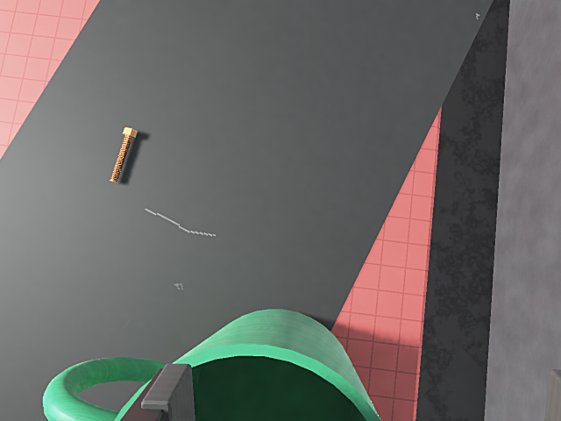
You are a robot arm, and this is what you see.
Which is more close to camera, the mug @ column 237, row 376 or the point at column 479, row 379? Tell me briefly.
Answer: the mug @ column 237, row 376
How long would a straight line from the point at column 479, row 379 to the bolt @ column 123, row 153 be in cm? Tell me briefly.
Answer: My estimate is 89.7cm.
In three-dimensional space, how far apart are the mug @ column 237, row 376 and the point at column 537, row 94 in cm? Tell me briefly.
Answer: ~84.0cm
